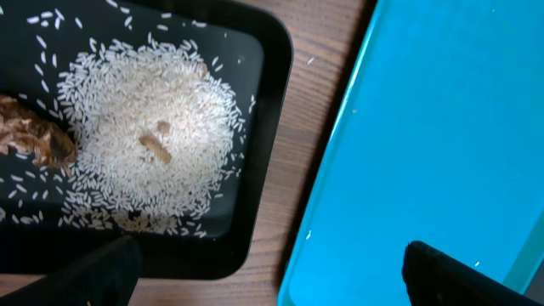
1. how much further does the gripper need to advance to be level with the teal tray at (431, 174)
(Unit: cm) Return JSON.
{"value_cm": 16.2}
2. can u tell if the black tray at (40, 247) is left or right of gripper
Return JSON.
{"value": "left"}
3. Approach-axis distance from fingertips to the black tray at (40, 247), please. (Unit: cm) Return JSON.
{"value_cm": 7.5}
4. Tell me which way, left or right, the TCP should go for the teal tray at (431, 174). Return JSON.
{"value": "right"}
